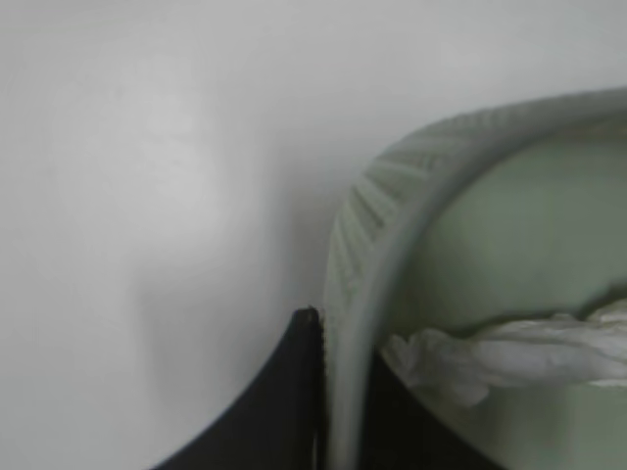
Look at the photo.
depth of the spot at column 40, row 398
roughly 7.3 inches
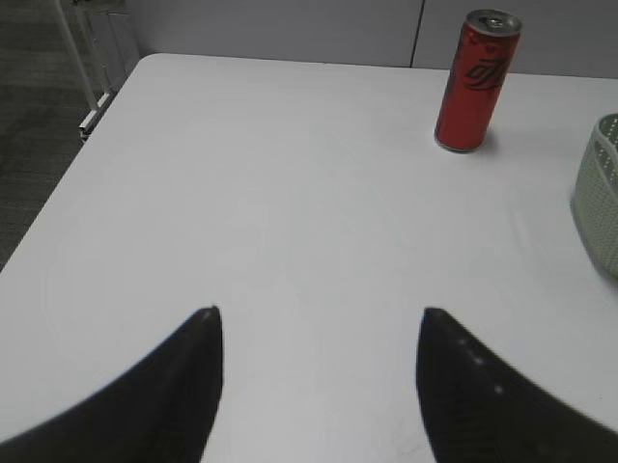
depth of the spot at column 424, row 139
roughly 22.5 inches
